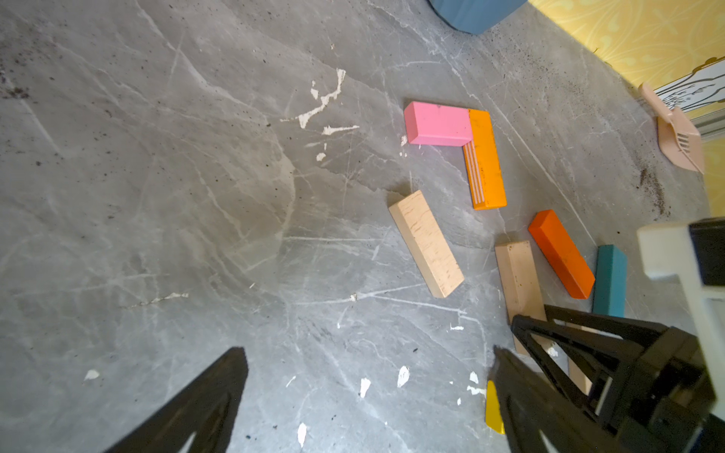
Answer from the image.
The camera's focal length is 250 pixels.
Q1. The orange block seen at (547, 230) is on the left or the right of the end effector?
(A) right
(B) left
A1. (A) right

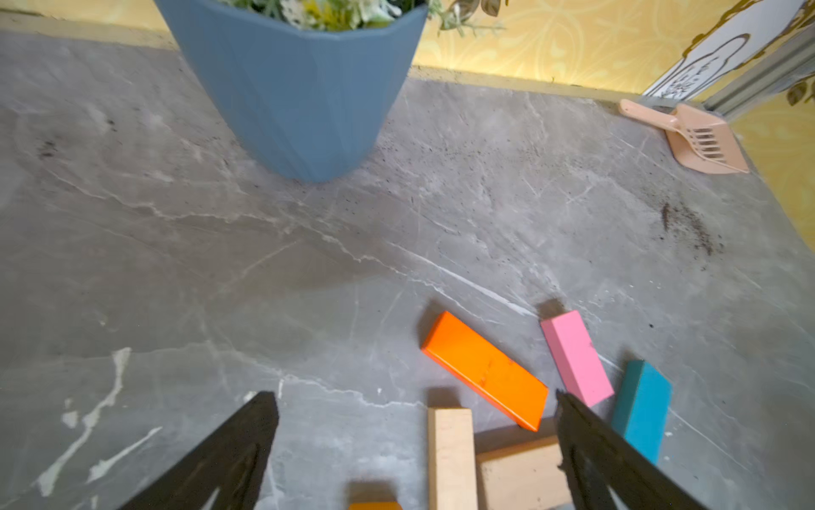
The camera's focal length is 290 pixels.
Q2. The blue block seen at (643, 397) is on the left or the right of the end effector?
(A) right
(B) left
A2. (A) right

